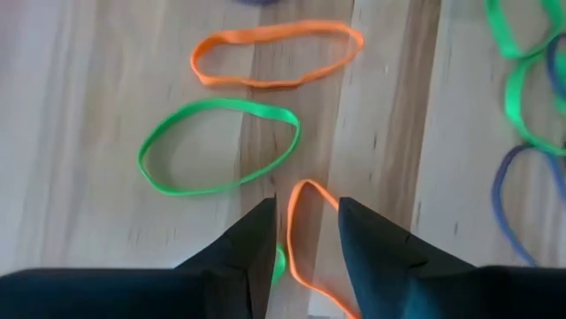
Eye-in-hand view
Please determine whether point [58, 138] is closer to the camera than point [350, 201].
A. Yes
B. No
B.
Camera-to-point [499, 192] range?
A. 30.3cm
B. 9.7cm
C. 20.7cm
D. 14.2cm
D.
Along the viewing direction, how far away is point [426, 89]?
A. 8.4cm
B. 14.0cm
B.
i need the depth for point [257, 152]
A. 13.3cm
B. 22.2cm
A.
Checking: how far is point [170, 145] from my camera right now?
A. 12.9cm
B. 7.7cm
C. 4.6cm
A.
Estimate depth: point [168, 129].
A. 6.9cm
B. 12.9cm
B.
